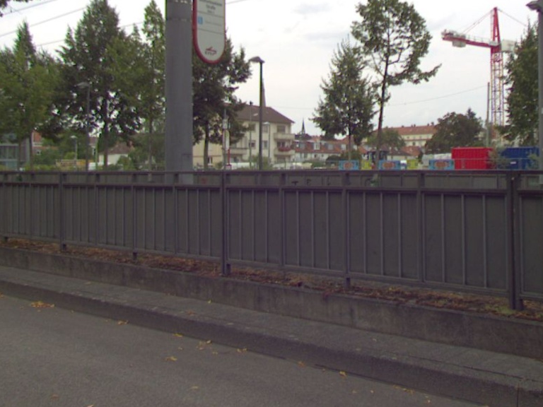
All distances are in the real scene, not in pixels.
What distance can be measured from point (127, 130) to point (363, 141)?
66.3 feet

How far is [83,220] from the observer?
27.1 ft

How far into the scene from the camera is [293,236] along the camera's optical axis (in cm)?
611

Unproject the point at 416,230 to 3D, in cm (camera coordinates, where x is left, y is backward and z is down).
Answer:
(-108, -531, 20)

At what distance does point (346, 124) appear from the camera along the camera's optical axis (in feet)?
113

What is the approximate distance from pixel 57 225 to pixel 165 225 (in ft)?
6.59

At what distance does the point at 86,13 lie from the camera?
4757cm

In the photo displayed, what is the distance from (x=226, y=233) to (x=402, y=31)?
14089 millimetres

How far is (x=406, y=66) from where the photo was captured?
62.7 ft

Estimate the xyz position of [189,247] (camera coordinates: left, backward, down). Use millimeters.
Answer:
(804, -7038, 420)

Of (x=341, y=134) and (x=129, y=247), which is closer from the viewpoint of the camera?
(x=129, y=247)

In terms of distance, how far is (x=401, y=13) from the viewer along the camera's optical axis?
19.2m

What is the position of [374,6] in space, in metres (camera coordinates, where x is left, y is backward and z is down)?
(-2.78, -18.63, -5.16)

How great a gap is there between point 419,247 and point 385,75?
14.8m

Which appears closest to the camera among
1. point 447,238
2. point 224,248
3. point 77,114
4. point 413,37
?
point 447,238

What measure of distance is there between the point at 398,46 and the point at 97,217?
13.5 m

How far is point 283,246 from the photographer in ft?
20.2

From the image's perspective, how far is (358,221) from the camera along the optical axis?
5639 mm

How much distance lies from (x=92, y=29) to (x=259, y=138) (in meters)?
28.3

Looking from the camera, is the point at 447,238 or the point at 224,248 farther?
the point at 224,248

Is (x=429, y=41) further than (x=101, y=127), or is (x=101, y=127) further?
(x=101, y=127)

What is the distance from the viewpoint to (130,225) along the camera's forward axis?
7.68 meters

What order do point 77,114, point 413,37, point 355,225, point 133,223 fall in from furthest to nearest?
point 77,114 → point 413,37 → point 133,223 → point 355,225
